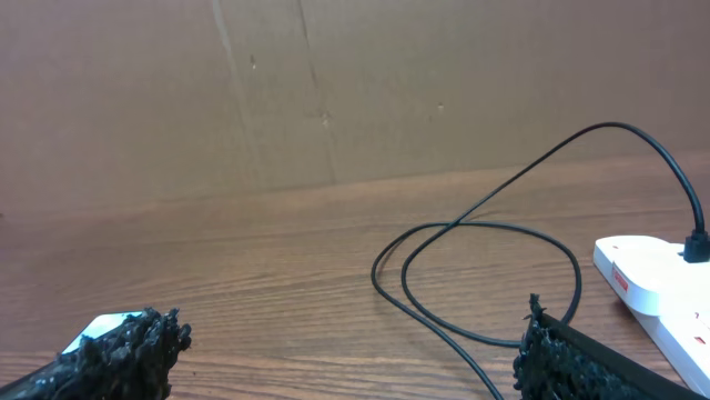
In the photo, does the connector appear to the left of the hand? nope
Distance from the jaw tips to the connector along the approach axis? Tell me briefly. Looks like 5.7 inches.
